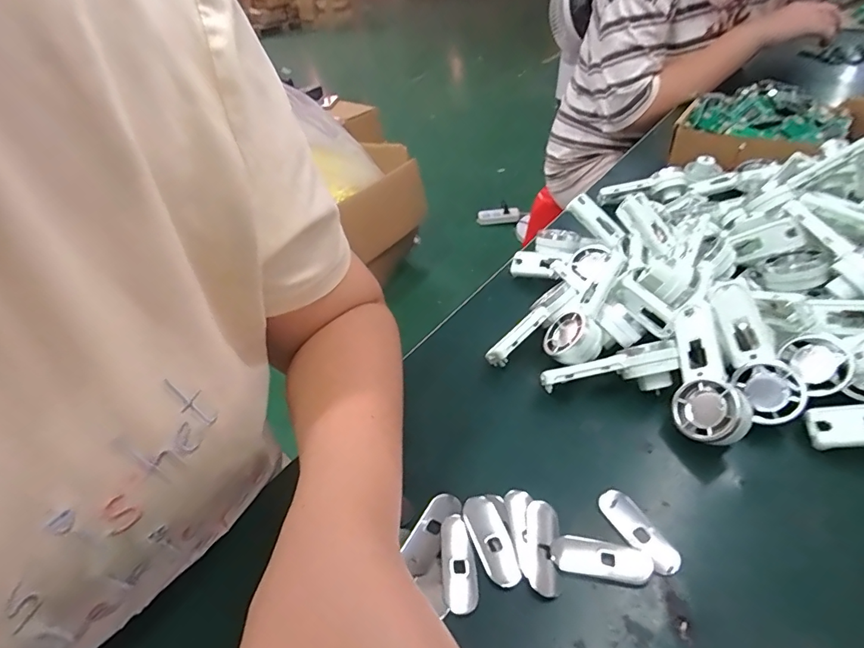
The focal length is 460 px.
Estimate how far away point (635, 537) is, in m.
0.258
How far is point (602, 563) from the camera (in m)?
0.247
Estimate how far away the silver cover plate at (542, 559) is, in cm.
25.7
